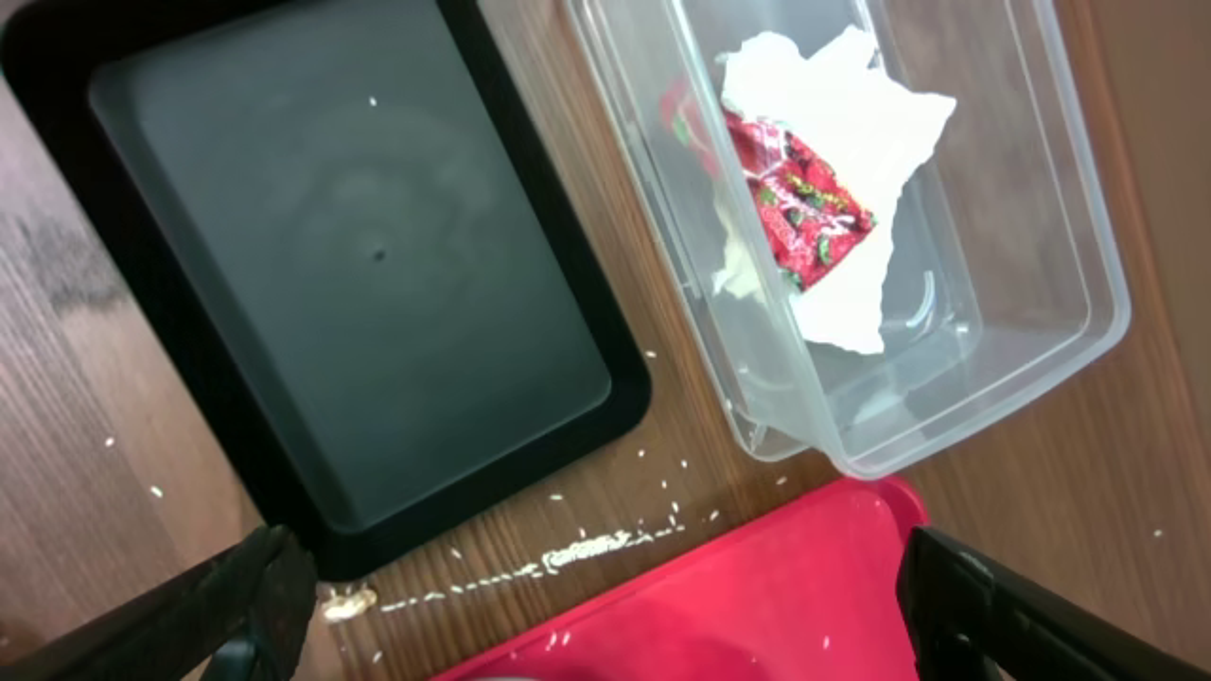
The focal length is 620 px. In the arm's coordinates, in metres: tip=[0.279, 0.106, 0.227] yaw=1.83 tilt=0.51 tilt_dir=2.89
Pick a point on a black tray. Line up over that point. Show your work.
Black tray: at (292, 140)
Going straight down, the gripper lands at: (483, 398)
Error right in the picture ≈ -0.093 m
Error up in the picture ≈ 0.128 m
Picture right, in the arm's axes = (cos(yaw), sin(yaw)) = (cos(1.83), sin(1.83)) = (-0.256, 0.967)
Picture up, in the arm's axes = (-sin(yaw), cos(yaw)) = (-0.967, -0.256)
Move = error right · picture right + error up · picture up = -0.093 · (-0.256, 0.967) + 0.128 · (-0.967, -0.256) = (-0.100, -0.123) m
Target = tip + move = (0.279, 0.106) + (-0.100, -0.123) = (0.179, -0.017) m
Distance to move = √((-0.100)² + (-0.123)²) = 0.159 m
Lined up before the move (within 0.02 m)? 0.159 ≥ 0.02, so no
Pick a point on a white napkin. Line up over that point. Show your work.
White napkin: at (867, 123)
Going straight down, the gripper lands at: (483, 398)
Error right in the picture ≈ 0.205 m
Error up in the picture ≈ 0.153 m
Picture right, in the arm's axes = (cos(yaw), sin(yaw)) = (cos(1.83), sin(1.83)) = (-0.256, 0.967)
Picture up, in the arm's axes = (-sin(yaw), cos(yaw)) = (-0.967, -0.256)
Move = error right · picture right + error up · picture up = 0.205 · (-0.256, 0.967) + 0.153 · (-0.967, -0.256) = (-0.200, 0.159) m
Target = tip + move = (0.279, 0.106) + (-0.200, 0.159) = (0.079, 0.265) m
Distance to move = √((-0.200)² + 0.159²) = 0.256 m
Lined up before the move (within 0.02 m)? 0.256 ≥ 0.02, so no
